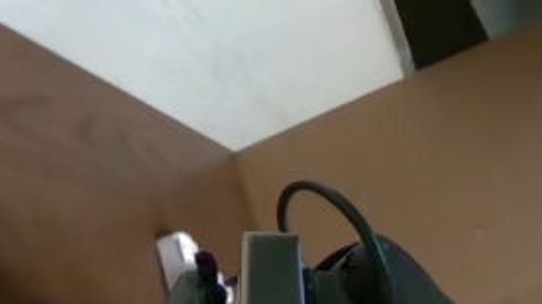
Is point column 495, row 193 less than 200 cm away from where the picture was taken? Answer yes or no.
Yes

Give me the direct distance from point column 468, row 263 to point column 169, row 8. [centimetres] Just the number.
65.3

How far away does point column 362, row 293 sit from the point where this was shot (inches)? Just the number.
11.1

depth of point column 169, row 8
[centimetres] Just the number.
72.5

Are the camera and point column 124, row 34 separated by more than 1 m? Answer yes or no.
No

